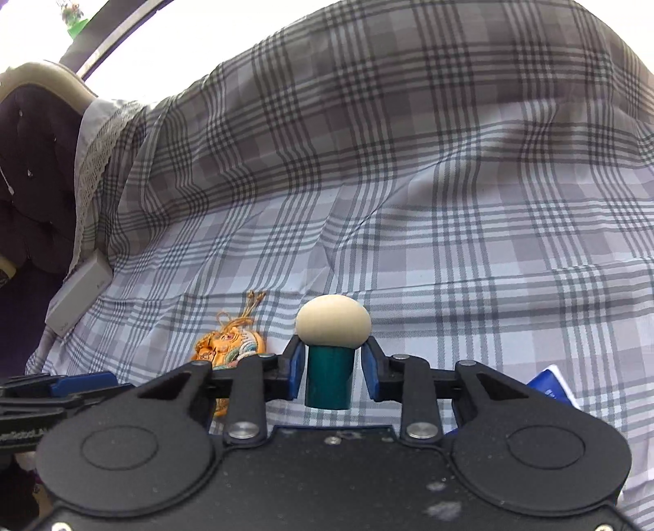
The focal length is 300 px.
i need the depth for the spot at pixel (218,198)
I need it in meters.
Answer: 0.433 meters.
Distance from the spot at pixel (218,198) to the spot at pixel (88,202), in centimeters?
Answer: 27.6 centimeters.
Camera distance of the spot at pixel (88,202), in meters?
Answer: 0.416 meters.
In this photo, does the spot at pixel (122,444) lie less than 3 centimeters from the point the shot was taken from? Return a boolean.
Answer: False
